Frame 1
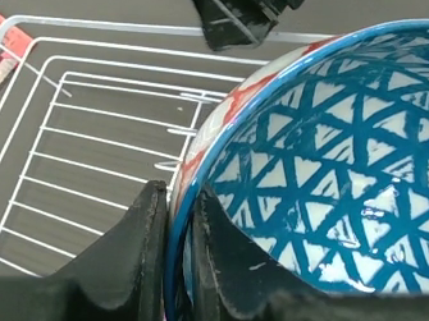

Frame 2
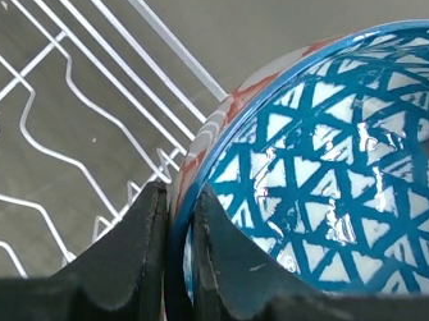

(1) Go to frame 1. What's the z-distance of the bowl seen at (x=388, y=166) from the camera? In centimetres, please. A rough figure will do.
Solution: 18 centimetres.
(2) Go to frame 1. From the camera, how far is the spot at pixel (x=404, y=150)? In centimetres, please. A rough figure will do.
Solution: 17 centimetres.
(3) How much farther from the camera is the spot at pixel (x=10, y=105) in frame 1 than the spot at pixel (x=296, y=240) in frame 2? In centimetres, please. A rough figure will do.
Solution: 44 centimetres.
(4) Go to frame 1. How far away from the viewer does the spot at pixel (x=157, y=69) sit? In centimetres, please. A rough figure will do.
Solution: 50 centimetres.
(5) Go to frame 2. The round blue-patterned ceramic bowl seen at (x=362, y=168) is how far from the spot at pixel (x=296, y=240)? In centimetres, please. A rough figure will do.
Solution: 3 centimetres.
